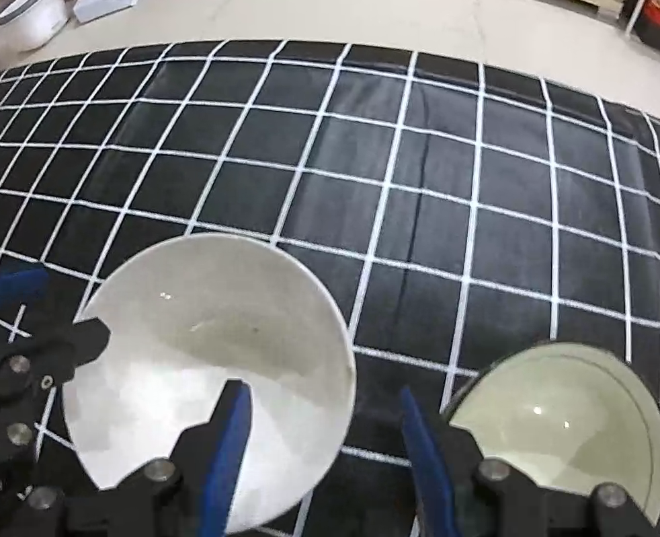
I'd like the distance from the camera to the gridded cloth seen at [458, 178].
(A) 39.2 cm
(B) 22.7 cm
(B)

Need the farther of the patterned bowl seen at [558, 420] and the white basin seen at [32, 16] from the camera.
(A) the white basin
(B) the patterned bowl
(A)

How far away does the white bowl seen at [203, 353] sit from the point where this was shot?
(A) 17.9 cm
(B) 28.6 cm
(A)

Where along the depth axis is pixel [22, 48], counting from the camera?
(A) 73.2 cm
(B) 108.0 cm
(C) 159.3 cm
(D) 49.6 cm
(B)

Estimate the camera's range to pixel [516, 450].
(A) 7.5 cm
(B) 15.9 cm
(B)

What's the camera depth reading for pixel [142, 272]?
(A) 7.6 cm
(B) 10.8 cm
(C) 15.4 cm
(C)

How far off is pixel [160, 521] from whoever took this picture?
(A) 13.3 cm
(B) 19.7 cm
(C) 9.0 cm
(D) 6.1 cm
(D)

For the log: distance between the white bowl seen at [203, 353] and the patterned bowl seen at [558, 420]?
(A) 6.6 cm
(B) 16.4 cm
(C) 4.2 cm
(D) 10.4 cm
(B)

